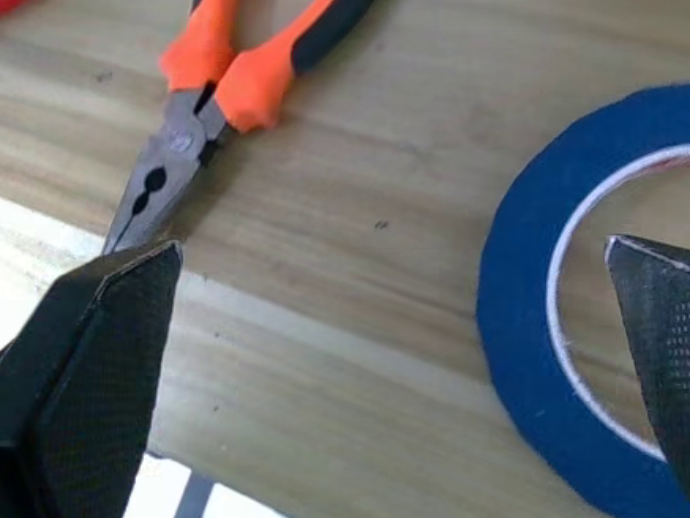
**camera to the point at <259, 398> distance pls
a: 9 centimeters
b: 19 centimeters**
b

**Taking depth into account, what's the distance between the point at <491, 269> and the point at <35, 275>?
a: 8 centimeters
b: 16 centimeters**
b

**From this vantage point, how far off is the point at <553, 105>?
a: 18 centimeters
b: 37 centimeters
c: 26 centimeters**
a

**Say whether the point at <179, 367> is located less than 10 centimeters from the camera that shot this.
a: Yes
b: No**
b

